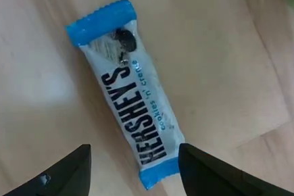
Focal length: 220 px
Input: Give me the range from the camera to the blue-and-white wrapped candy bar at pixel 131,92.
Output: Close to 0.109 m.
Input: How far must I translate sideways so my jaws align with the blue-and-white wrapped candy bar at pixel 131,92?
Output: 0.005 m to the left or so.
